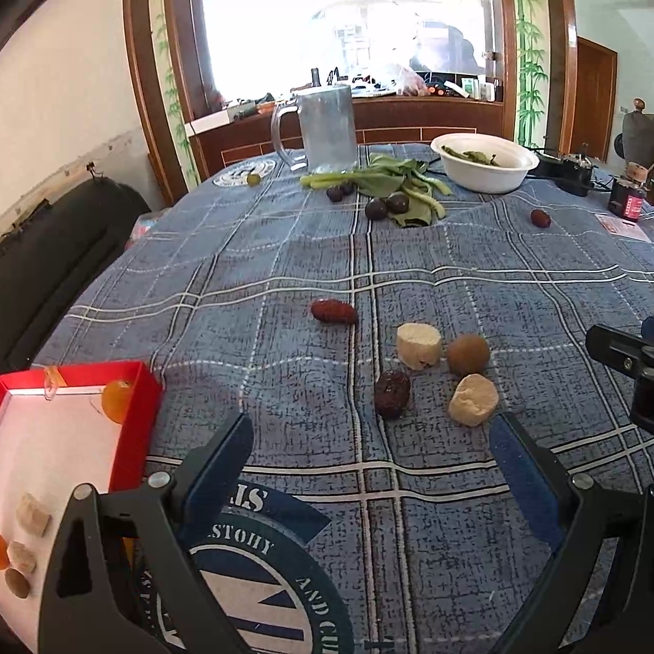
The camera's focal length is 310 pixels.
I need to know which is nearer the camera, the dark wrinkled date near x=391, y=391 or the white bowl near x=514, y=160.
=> The dark wrinkled date
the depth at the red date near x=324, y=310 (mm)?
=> 204 mm
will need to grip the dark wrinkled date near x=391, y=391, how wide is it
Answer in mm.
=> 18 mm
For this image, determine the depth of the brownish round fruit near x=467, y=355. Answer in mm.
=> 165 mm
